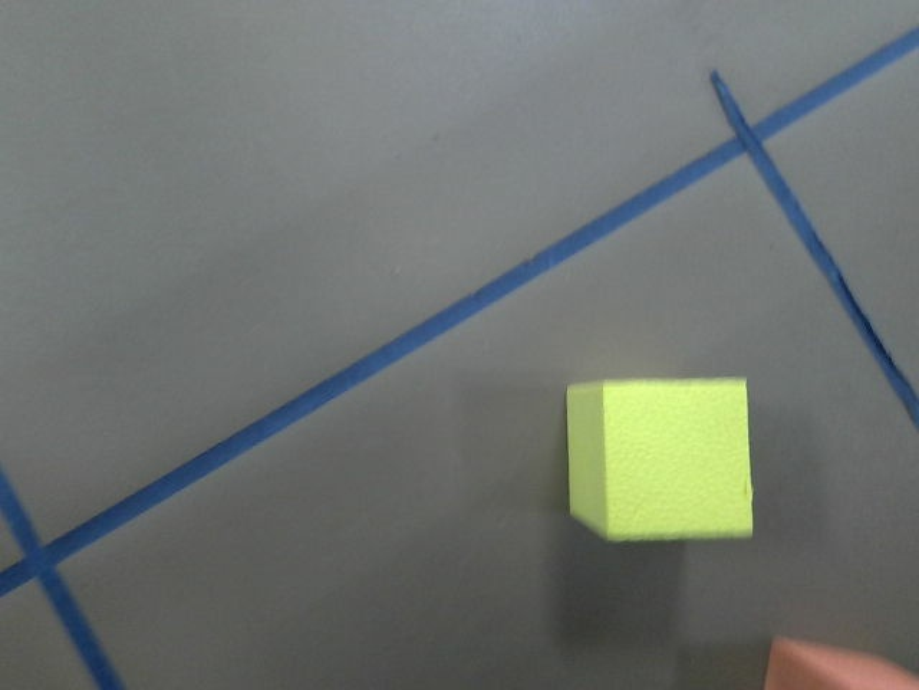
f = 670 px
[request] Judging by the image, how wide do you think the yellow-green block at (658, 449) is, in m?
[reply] 0.080 m
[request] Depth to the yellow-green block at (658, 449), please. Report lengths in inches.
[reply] 10.4 in
